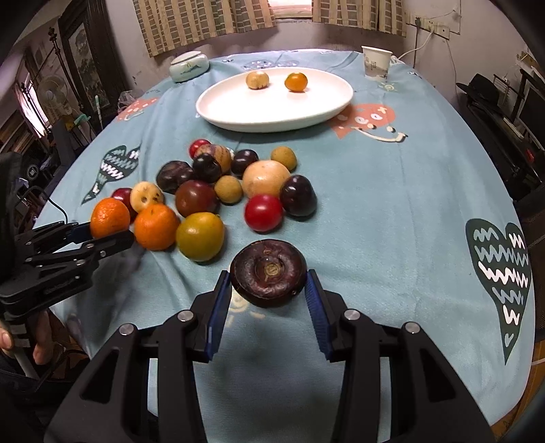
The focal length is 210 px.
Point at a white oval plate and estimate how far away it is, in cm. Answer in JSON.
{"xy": [233, 106], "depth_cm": 32.1}
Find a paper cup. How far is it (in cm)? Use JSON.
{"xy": [375, 59], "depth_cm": 31.0}
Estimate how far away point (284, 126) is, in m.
0.230
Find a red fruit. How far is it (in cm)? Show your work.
Pixel: (264, 213)
Opposite edges: (244, 213), (282, 213)
Apparent size = 282 - 244 = 38 px
Physical size ≈ 3.1 cm
Depth = focal length · physical size / apparent size = 210 · 3.1 / 38 = 17.1 cm
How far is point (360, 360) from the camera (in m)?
0.052
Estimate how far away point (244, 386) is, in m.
0.110
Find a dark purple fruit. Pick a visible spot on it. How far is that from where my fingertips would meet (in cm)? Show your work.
Where the fingertips would meet: at (271, 280), depth ≈ 12.9 cm
Dark purple fruit: at (267, 271), depth ≈ 11.1 cm
Forward = object depth - fingertip depth = 11.1 - 12.9 = -1.8 cm
Right of the fingertips ≈ -0.2 cm
Down from the fingertips ≈ -1.0 cm
Total distance = √(forward² + right² + down²) = √((-1.8)² + (-0.2)² + (-1.0)²) = 2.1 cm
